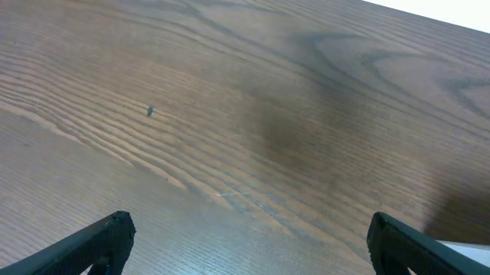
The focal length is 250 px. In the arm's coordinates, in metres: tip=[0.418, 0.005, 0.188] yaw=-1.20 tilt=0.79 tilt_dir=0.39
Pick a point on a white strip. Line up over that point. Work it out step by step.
White strip: pixel (452, 15)
Where the gripper would land: (249, 224)
Gap right in the image: about 0.281 m
Gap up in the image: about 0.275 m
Image right, in the arm's axes = (cos(yaw), sin(yaw)) = (cos(-1.20), sin(-1.20)) = (0.362, -0.932)
Image up, in the arm's axes = (-sin(yaw), cos(yaw)) = (0.932, 0.362)
Move = gap right * image right + gap up * image up = 0.281 * (0.362, -0.932) + 0.275 * (0.932, 0.362) = (0.358, -0.162) m
Target = tip + move = (0.418, 0.005) + (0.358, -0.162) = (0.776, -0.157) m
Length of the move = sqrt(0.358^2 + (-0.162)^2) = 0.393 m
Lined up already (within 0.02 m)? 0.393 >= 0.02, so no
